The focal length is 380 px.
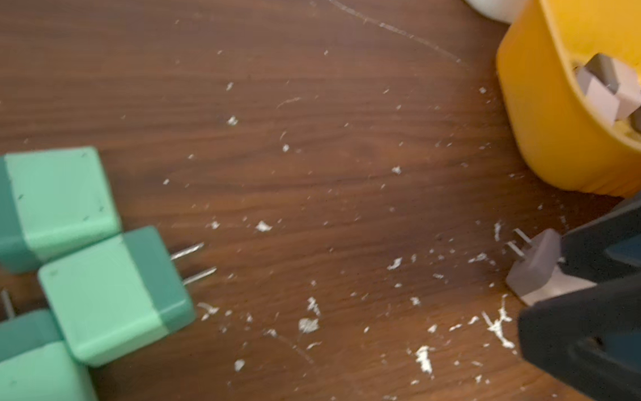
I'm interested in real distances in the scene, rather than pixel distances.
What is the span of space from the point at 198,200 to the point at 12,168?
0.241ft

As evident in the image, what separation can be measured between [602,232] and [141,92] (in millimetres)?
241

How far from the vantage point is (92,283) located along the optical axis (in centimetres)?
15.9

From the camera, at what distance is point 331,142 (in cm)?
25.6

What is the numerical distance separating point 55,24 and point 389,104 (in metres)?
0.199

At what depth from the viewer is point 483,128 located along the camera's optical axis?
29.9 centimetres

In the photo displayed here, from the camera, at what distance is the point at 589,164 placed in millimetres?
250

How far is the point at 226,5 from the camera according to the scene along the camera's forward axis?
0.944ft

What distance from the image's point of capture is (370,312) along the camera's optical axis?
20.6 centimetres

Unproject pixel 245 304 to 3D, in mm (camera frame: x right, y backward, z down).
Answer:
(-37, -194, 51)

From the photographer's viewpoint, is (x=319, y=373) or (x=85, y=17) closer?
(x=319, y=373)

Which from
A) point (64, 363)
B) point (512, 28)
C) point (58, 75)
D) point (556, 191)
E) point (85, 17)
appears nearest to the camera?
point (64, 363)

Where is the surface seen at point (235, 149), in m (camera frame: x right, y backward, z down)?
(-0.047, -0.236, -0.025)

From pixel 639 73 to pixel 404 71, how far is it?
0.879ft

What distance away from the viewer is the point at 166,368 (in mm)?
172

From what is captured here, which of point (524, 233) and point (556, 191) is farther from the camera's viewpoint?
point (556, 191)

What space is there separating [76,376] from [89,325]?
0.018 m

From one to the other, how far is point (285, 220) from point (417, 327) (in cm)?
9.5

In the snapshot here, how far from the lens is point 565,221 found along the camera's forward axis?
277 mm

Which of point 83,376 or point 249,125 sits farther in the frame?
point 249,125

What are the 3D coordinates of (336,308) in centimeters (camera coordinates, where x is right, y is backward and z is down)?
(0.9, -20.3, 5.6)

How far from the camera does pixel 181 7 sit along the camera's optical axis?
0.908 ft

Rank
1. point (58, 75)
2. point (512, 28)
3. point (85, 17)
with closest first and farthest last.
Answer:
1. point (58, 75)
2. point (85, 17)
3. point (512, 28)
